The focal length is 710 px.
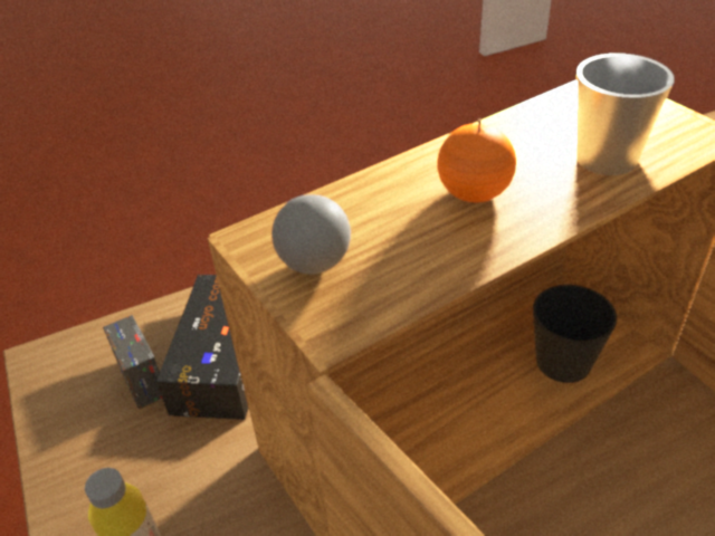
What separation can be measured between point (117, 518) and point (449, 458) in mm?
322

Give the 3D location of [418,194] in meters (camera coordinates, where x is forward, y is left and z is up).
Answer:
(0.588, -0.050, 0.060)

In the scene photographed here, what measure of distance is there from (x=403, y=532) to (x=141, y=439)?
433 mm

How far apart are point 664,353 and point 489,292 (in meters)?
0.208

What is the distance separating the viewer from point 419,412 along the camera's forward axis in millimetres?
770

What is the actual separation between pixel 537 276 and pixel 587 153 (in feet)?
1.024

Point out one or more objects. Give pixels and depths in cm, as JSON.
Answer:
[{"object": "bottle", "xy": [117, 506], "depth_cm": 58.9}, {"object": "box", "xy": [202, 360], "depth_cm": 76.7}, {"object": "cup", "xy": [571, 322], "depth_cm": 81.3}]

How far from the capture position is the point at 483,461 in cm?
72.1

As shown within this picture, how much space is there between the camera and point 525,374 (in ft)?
2.631

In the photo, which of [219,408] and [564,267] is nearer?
[219,408]

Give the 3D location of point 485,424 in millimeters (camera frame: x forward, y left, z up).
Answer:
(754, -135, -166)

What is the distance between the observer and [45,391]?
82.4 centimetres

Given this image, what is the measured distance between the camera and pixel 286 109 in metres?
2.863

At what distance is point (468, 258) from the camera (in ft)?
1.727

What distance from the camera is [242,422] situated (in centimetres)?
77.8

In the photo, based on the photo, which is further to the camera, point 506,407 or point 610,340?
point 610,340

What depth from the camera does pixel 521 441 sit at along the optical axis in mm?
737

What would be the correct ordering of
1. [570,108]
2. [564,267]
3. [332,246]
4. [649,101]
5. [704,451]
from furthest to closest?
[564,267] → [704,451] → [570,108] → [649,101] → [332,246]
